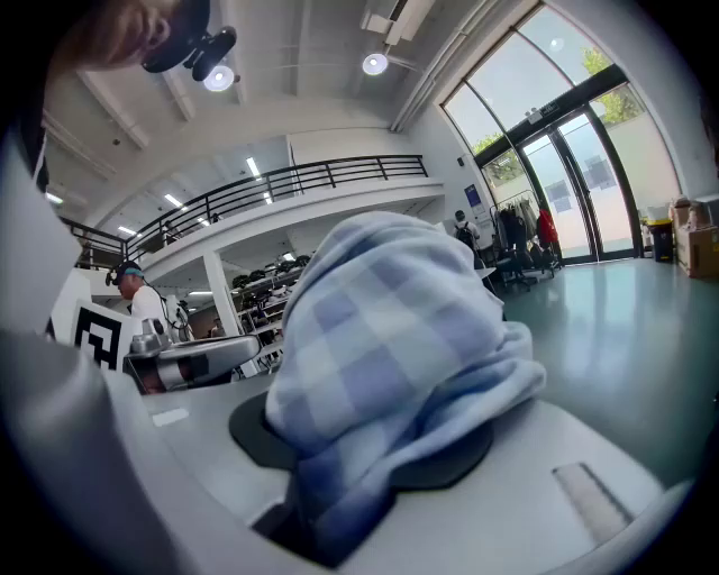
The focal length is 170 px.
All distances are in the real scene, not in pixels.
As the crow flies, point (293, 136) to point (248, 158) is 2.9 ft.
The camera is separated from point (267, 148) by 7.3 ft.
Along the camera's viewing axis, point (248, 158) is 7.0 ft out.
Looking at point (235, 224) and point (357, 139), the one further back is point (357, 139).
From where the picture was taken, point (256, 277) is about 7.5 ft away.
